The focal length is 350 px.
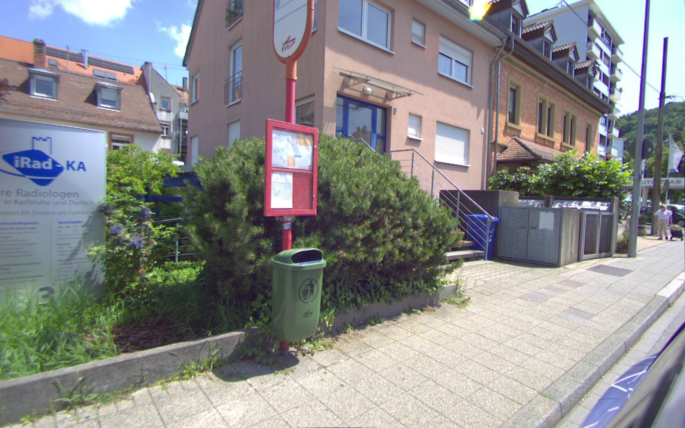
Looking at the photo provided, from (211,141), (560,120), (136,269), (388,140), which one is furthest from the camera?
(560,120)

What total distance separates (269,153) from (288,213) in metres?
0.50

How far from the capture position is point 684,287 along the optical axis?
662 centimetres

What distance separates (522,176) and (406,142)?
17.6 feet

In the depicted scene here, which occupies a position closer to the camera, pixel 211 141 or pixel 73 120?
pixel 211 141

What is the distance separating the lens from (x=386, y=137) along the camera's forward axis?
10.4m

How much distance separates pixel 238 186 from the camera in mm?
3133

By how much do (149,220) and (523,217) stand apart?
25.5ft

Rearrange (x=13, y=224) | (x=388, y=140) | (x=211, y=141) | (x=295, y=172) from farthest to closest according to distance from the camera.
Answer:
(x=211, y=141) → (x=388, y=140) → (x=13, y=224) → (x=295, y=172)

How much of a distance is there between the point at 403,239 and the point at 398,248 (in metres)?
0.11

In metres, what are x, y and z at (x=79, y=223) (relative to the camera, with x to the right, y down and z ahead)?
(-4.61, 0.23, 6.33)

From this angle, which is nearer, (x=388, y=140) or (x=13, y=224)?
(x=13, y=224)

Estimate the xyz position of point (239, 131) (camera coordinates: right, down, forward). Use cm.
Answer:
(-346, -266, 1251)

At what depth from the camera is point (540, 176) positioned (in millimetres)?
12546

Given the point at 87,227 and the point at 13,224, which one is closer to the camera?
the point at 13,224

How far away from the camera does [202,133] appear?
50.9ft

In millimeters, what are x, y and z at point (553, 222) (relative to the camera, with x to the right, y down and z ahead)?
(4768, 263, 7834)

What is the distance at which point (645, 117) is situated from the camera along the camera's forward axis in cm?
988

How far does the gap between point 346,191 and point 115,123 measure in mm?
21869

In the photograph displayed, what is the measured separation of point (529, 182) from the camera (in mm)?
12667

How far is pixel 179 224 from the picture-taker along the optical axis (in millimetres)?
4097

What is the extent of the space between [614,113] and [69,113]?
6214 cm

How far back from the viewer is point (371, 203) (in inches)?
143
